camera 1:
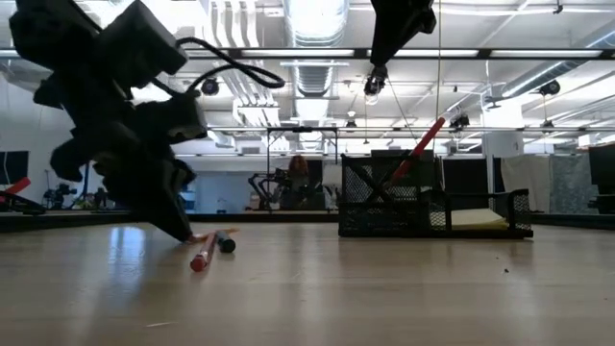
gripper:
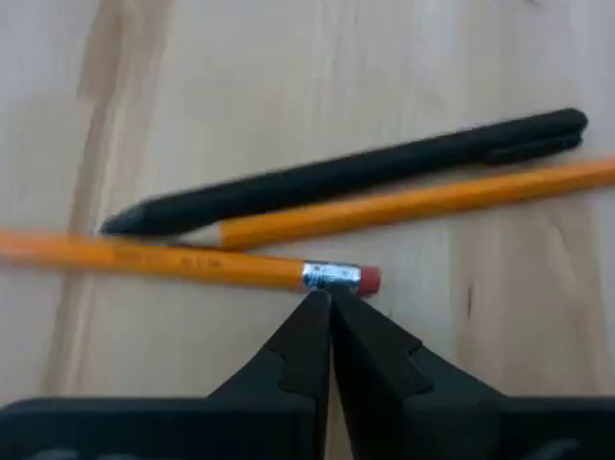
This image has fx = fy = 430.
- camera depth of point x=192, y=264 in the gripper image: 108mm
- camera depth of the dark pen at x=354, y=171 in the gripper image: 119mm
